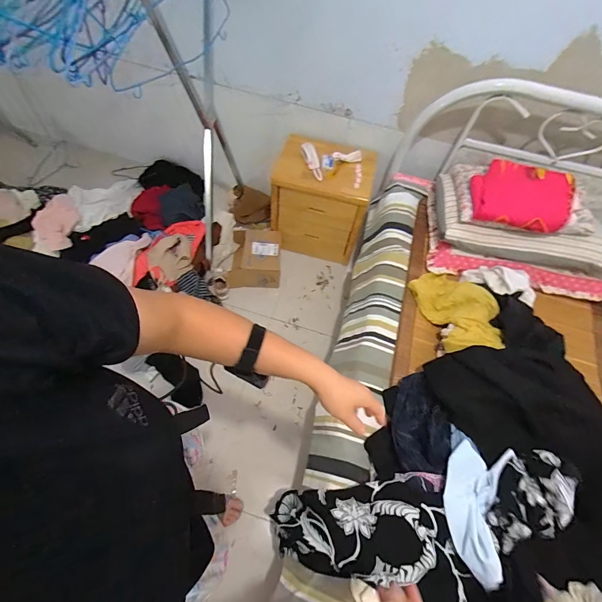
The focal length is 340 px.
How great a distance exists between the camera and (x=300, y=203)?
1517mm

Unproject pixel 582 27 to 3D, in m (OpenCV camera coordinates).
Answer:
(1.017, -0.992, 1.215)

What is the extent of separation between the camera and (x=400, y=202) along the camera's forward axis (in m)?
1.509

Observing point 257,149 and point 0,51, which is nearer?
point 0,51

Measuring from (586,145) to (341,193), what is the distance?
0.934m

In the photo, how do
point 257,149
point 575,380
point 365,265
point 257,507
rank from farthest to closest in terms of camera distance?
point 257,149
point 365,265
point 257,507
point 575,380

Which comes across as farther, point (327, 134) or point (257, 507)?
point (327, 134)

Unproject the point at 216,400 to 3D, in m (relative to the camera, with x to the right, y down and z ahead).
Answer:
(-0.347, 0.406, 1.373)

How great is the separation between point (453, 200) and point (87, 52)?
1.216 m

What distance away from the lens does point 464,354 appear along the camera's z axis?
3.267 ft

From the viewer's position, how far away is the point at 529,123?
134.2 centimetres

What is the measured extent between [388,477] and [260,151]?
1.597 m

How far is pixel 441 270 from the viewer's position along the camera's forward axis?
1.283 m

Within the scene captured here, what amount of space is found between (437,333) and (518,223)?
1.570 ft

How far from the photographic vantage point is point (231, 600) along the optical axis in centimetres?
115.7

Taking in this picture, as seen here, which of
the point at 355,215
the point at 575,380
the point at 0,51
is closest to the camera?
the point at 0,51

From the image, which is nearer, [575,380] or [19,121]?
[575,380]

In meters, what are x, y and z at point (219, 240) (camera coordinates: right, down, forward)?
(-0.412, -0.306, 1.693)

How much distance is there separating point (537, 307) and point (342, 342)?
0.739m

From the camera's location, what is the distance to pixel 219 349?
0.434 meters

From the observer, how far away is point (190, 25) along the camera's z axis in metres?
0.924

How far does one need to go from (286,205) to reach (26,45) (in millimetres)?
960

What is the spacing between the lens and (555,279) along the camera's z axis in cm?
129.3
